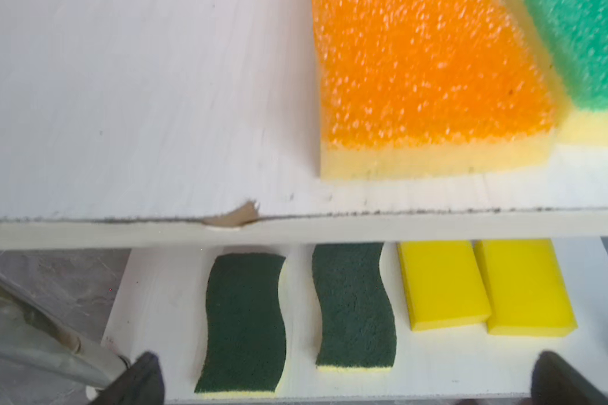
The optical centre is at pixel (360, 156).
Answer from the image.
Please report the offset of the orange-topped sponge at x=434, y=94 from the fingertips as a signed x, y, z triple in millimeters along the camera axes x right, y up, z backward.
(25, 67, -16)

